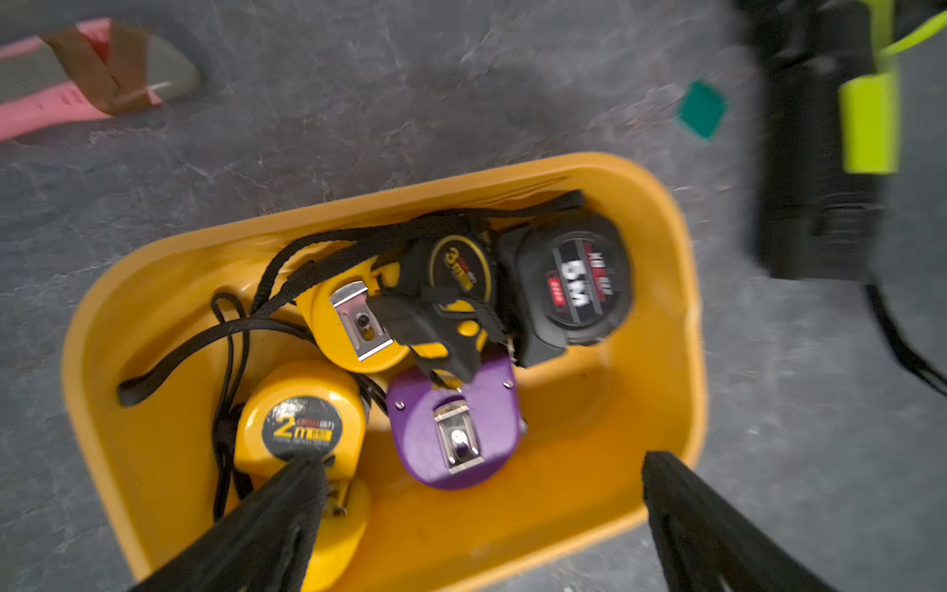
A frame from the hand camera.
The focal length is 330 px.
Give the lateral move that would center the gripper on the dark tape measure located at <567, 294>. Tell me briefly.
About 1.8in right, I think.

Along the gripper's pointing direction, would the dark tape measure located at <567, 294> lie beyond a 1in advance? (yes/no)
yes

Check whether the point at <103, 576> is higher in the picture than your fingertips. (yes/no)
No.

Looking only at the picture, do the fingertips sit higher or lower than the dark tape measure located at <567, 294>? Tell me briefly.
In the picture, the fingertips appear lower than the dark tape measure located at <567, 294>.

